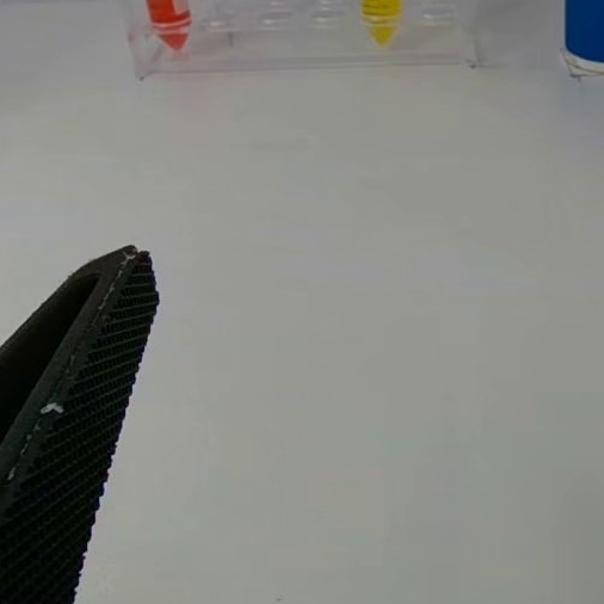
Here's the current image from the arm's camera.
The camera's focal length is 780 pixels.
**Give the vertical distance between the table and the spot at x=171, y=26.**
It's 2.8 cm up.

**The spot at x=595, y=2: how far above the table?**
Its height is 4.8 cm.

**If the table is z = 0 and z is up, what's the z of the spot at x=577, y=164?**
It's 0.0 cm up.

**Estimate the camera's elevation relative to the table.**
The camera is at 20.7 cm.

